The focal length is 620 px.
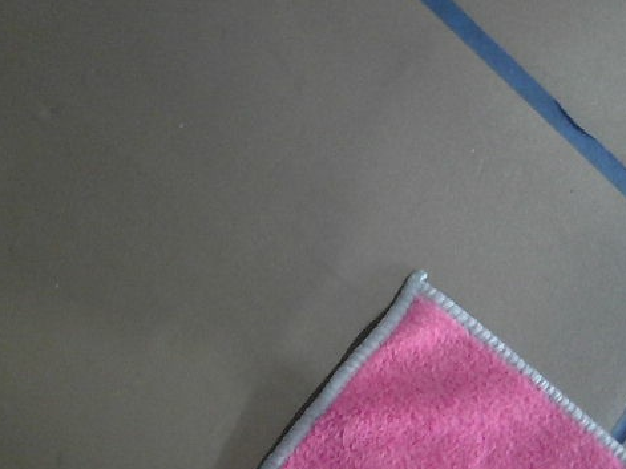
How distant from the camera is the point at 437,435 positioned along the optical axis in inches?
9.44

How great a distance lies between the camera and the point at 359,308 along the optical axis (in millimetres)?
241

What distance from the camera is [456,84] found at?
10.15 inches

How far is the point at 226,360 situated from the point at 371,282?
6.4 cm

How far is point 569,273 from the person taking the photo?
26.3 cm

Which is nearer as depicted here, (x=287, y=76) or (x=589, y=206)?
(x=287, y=76)

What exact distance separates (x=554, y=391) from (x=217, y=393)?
0.456ft

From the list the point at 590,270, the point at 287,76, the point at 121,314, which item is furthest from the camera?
the point at 590,270

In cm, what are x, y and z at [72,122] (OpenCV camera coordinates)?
(-8.6, -4.0, 22.4)

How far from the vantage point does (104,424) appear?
21.6 centimetres

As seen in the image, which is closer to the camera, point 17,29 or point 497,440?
point 17,29

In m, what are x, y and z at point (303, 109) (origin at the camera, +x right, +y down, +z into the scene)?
(-0.004, -0.048, 0.243)

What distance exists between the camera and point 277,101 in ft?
0.789

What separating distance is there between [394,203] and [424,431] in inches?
3.56

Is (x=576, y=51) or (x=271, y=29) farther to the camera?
(x=576, y=51)

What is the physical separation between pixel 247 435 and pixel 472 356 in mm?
94

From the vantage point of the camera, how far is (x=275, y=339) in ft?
0.762

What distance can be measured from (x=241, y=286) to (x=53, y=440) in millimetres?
85

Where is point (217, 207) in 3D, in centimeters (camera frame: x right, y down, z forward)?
(-3.6, -1.0, 23.2)

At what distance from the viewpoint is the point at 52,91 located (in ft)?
0.732

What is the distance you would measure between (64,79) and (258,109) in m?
0.070

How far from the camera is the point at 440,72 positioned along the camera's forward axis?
256mm

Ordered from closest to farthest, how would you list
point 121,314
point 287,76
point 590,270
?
point 121,314 → point 287,76 → point 590,270
